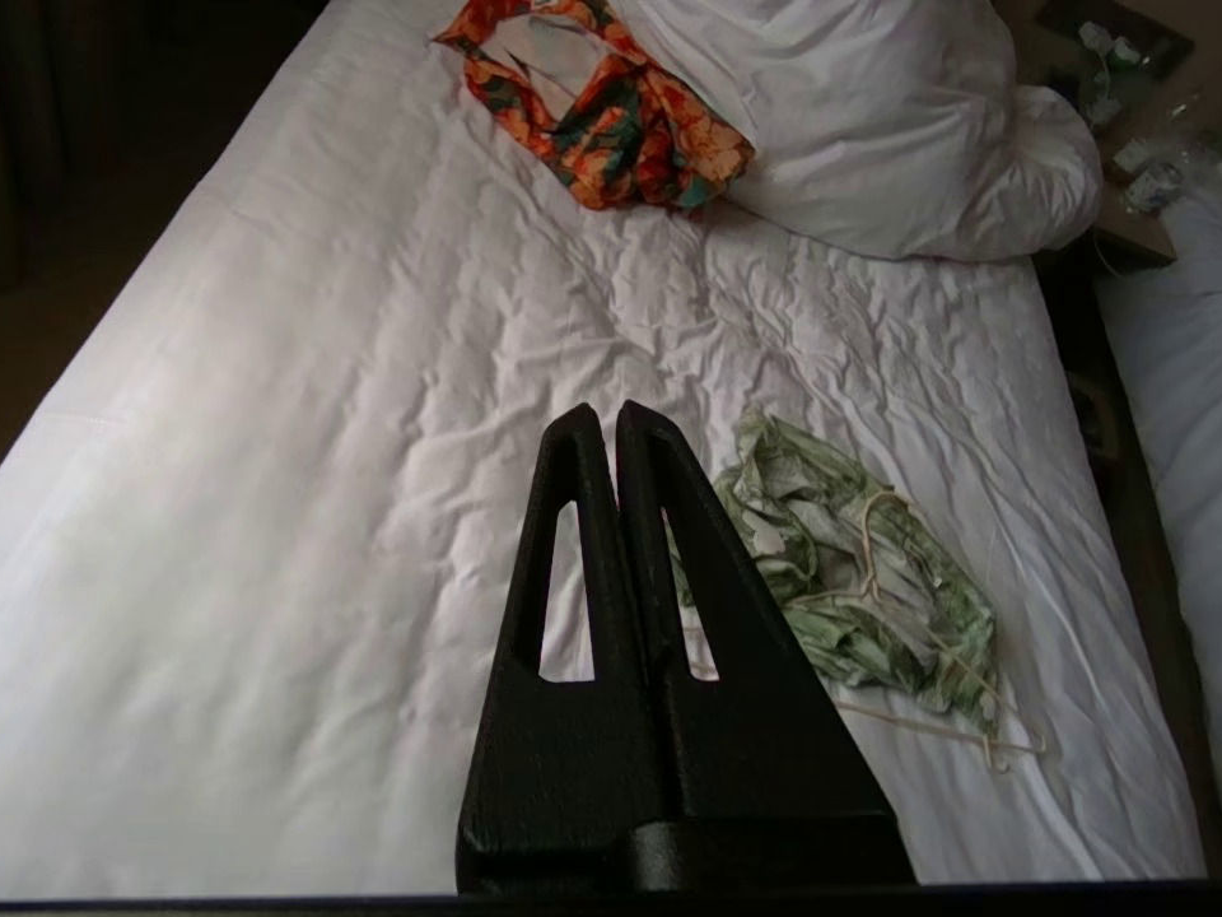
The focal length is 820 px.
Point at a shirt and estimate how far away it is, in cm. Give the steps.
Pixel: (840, 573)
Endpoints: (737, 437), (998, 748)
Apparent size = √((998 - 737)² + (748 - 437)²) = 406 px
Actual size ≈ 38.5 cm
Depth = focal length · actual size / apparent size = 820 · 38.5 / 406 = 77.8 cm
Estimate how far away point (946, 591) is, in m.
0.82
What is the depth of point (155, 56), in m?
1.82
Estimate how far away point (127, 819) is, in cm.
52.5
